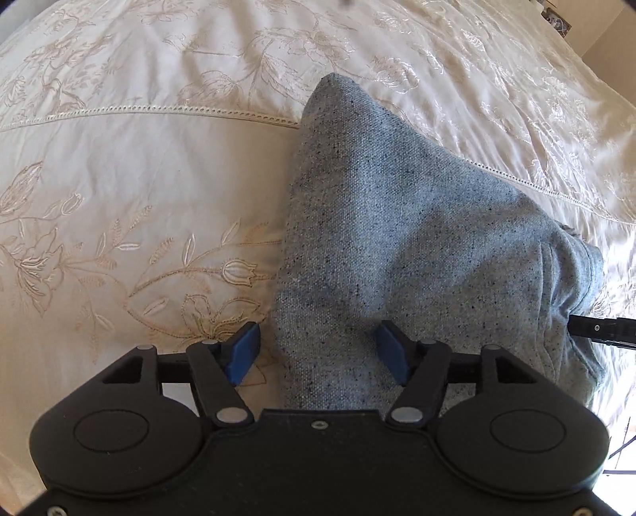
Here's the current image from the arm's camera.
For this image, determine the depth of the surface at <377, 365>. about 135 mm
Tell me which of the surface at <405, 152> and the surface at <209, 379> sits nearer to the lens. the surface at <209, 379>
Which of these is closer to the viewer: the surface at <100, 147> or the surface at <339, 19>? the surface at <100, 147>
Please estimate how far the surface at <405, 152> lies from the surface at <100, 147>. about 213 mm
